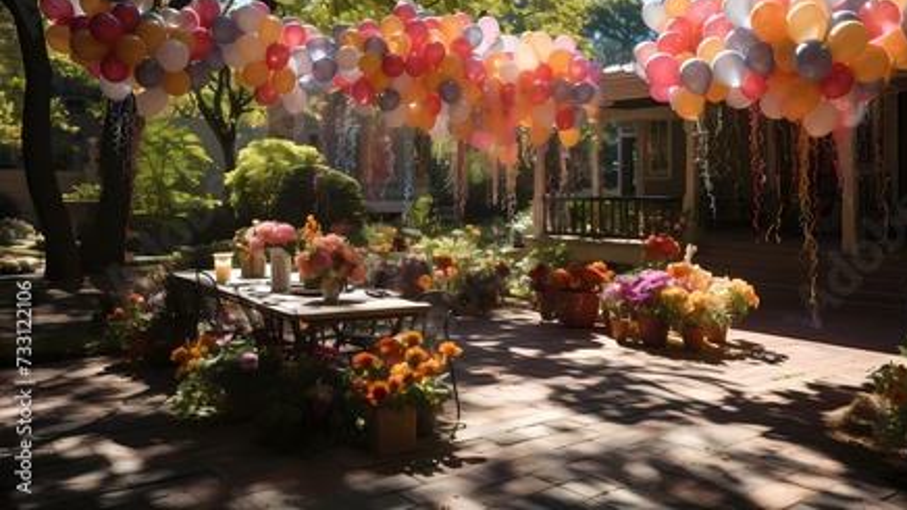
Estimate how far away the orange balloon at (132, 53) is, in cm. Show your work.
Endpoints: (120, 38), (142, 61)
Real size ~ 22.0 cm
Apparent size = sqrt((142 - 120)**2 + (61 - 38)**2) = 32 px
Focal length ~ 820 px
Depth = focal length * real size / apparent size = 820 * 22.0 / 32 = 563.8 cm
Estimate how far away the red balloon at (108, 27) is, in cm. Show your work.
Endpoints: (89, 28), (123, 28)
Real size ~ 23.9 cm
Apparent size = 123 - 89 = 34 px
Depth = focal length * real size / apparent size = 820 * 23.9 / 34 = 576.4 cm
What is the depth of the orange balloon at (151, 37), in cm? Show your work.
Endpoints: (141, 22), (158, 49)
Real size ~ 22.6 cm
Apparent size = sqrt((158 - 141)**2 + (49 - 22)**2) = 32 px
Depth = focal length * real size / apparent size = 820 * 22.6 / 32 = 579.1 cm
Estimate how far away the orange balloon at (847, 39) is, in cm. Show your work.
Endpoints: (847, 20), (847, 63)
Real size ~ 26.7 cm
Apparent size = 63 - 20 = 43 px
Depth = focal length * real size / apparent size = 820 * 26.7 / 43 = 509.2 cm
